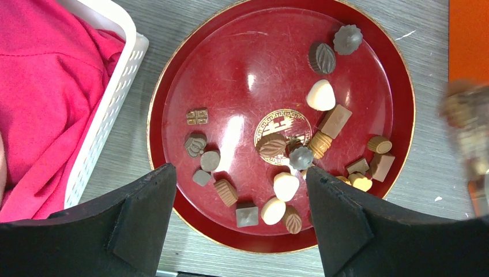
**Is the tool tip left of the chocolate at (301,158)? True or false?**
True.

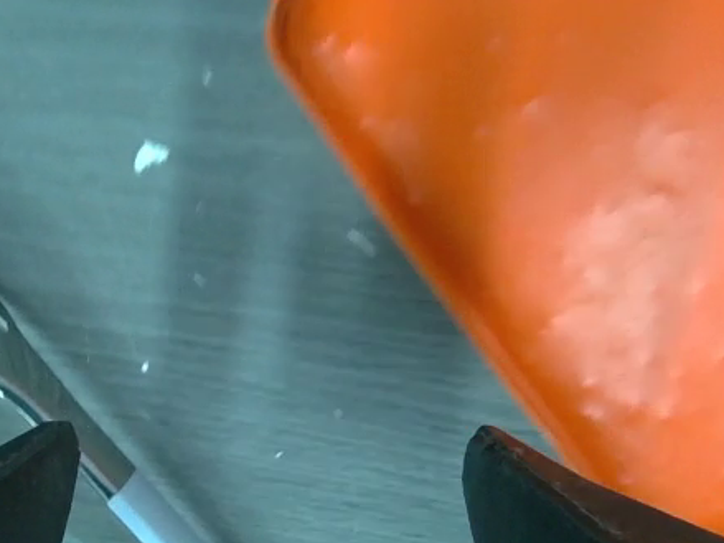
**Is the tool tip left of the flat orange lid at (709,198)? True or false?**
True.

